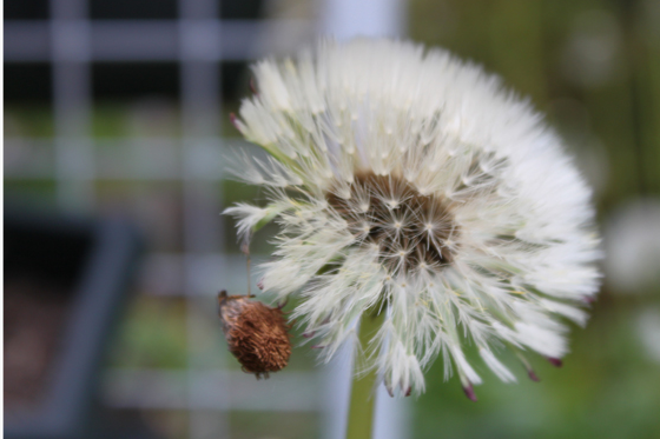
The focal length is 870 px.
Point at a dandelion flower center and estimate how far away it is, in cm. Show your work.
Position in the image: (397, 221)
Edge pixels: (334, 187), (454, 254)
Span in pixels = √((454 − 334)² + (254 − 187)²) = 137 px
Physical span ≈ 1.5 cm
Distance = focal length × physical span ÷ span in pixels = 870 × 1.5 ÷ 137 = 9.5 cm
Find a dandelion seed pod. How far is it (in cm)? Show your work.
Position in the image: (416, 208)
Edge pixels: (253, 71), (565, 332)
Span in pixels = √((565 − 253)² + (332 − 71)²) = 407 px
Physical span ≈ 4.4 cm
Distance = focal length × physical span ÷ span in pixels = 870 × 4.4 ÷ 407 = 9.4 cm
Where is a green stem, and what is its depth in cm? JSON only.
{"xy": [364, 383], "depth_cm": 9.0}
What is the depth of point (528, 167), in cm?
9.7
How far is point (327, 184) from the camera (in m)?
0.09
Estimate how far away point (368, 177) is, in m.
0.10
